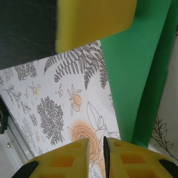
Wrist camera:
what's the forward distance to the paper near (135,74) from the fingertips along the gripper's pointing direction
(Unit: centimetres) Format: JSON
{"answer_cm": 1.4}
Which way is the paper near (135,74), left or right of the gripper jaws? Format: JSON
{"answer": "right"}
